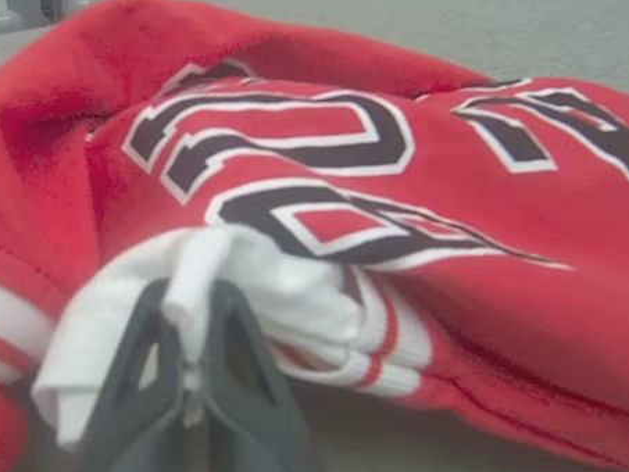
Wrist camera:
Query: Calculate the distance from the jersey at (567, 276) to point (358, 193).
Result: The straight-line distance between the jersey at (567, 276) and point (358, 193) is 4.0 cm.
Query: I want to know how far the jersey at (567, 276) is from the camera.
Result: The distance from the camera to the jersey at (567, 276) is 13.0 cm.
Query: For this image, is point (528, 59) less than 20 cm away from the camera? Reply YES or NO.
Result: NO
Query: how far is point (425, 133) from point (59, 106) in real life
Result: Between point (59, 106) and point (425, 133), the distance is 7.2 cm.
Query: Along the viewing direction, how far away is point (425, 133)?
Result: Point (425, 133) lies at roughly 14.0 cm from the camera.
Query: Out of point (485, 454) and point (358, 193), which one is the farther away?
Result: Ranking point (485, 454) and point (358, 193) by depth, the farther comes out as point (485, 454).
